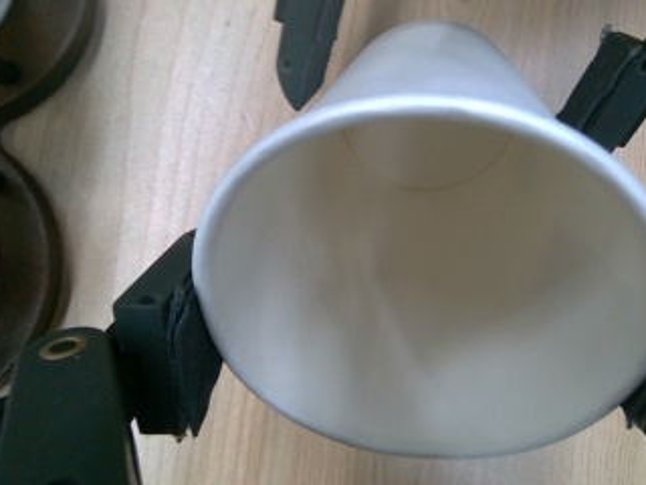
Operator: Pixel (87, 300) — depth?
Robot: about 16.4 centimetres
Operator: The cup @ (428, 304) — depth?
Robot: about 10.3 centimetres
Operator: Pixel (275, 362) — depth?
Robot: about 8.5 centimetres
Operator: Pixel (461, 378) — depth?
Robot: about 8.8 centimetres
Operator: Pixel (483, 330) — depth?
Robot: about 9.3 centimetres
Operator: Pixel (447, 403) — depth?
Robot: about 8.6 centimetres
